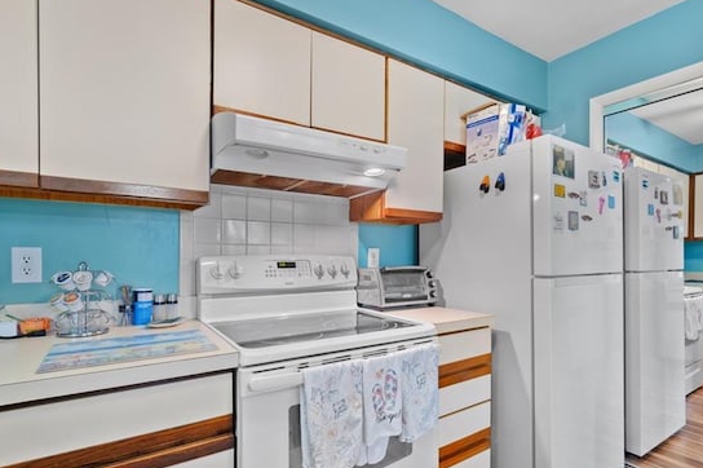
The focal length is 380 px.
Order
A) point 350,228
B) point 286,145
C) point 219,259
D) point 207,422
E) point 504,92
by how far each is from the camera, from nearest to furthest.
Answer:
point 207,422 < point 286,145 < point 219,259 < point 350,228 < point 504,92

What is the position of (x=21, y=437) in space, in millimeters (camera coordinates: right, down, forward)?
(-728, 450, 835)

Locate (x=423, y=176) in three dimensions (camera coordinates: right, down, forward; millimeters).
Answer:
(378, -300, 1968)

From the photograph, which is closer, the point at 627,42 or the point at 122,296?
the point at 122,296

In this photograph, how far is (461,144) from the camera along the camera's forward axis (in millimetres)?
2190

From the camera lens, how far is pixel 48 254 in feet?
4.46

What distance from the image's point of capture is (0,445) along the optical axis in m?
0.82

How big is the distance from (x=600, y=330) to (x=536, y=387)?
0.50 metres

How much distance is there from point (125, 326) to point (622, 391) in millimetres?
2423

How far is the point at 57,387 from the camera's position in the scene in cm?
86

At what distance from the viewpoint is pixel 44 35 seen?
1165 millimetres

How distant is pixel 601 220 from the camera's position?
6.17ft

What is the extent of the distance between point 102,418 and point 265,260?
35.2 inches

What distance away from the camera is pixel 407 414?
1331mm

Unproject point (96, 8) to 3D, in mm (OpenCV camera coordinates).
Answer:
(-810, -716, 1237)

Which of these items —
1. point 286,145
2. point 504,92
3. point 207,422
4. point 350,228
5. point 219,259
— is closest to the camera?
point 207,422

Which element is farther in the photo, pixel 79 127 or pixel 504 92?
pixel 504 92

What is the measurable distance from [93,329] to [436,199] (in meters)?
1.61

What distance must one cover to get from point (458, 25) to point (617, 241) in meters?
1.52

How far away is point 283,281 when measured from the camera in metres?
1.75

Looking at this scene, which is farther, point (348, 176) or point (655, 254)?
point (655, 254)

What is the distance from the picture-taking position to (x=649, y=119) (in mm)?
2454

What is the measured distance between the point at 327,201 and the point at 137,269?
0.93m
